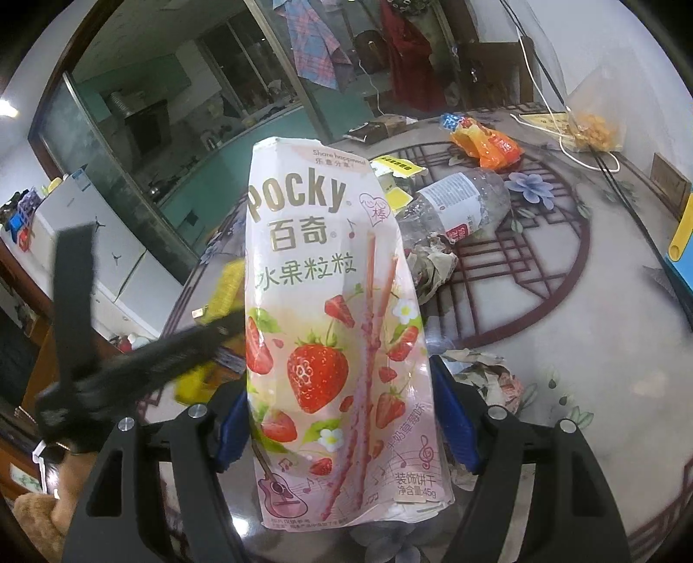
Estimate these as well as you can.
**What depth would a depth sensor at the camera report for the round patterned table at (563, 329)? Round it. Use a full sentence.**
The round patterned table at (563, 329) has a depth from the camera of 16 centimeters.

**At which pixel can you see a plastic bottle, and how far away, in centimeters?**
(459, 204), 23 centimeters

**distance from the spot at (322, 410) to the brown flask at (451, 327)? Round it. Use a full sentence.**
The camera can't see the brown flask from here.

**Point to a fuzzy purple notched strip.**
I don't see the fuzzy purple notched strip anywhere in the frame.

